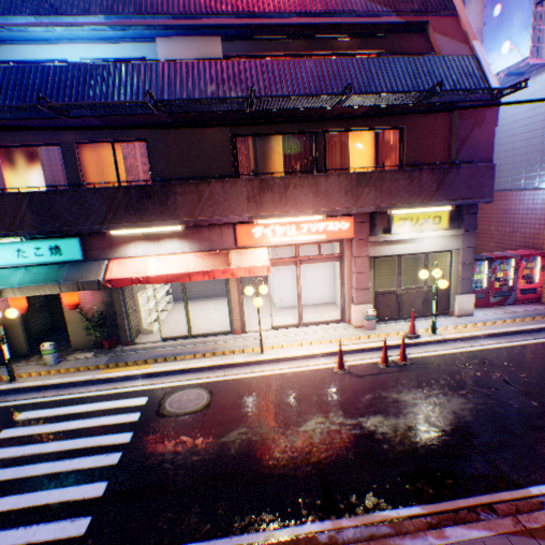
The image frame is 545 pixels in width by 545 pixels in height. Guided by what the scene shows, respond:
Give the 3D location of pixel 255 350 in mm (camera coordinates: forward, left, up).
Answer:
(11209, 542, -2584)

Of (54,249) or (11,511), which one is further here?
(54,249)

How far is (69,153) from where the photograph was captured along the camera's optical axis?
1097cm

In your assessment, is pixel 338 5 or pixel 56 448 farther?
pixel 338 5

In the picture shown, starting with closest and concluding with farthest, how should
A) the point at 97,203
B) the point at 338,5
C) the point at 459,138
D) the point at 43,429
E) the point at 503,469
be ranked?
the point at 503,469
the point at 43,429
the point at 97,203
the point at 459,138
the point at 338,5

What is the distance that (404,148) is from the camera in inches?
470

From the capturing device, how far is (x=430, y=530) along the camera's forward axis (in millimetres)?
4600

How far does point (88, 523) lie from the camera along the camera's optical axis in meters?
5.45

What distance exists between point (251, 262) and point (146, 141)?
507 centimetres

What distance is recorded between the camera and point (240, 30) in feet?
39.9

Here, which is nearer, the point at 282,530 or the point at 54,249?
the point at 282,530

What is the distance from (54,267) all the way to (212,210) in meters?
5.52

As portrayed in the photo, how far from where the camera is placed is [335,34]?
42.1 ft

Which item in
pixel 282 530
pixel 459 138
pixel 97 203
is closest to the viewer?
pixel 282 530

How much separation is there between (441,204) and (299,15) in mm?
7732

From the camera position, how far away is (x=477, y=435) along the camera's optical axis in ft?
22.0

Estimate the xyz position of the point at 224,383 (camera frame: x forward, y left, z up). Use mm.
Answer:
(9613, 1347, -3162)

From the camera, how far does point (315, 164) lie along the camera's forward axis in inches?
467

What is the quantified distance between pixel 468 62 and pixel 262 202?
8081 mm

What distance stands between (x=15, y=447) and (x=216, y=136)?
981 centimetres

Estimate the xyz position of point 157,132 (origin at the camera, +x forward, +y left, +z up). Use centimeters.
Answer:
(1110, 361, 437)

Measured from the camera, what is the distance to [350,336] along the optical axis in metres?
11.8

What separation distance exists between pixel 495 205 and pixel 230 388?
1472 centimetres
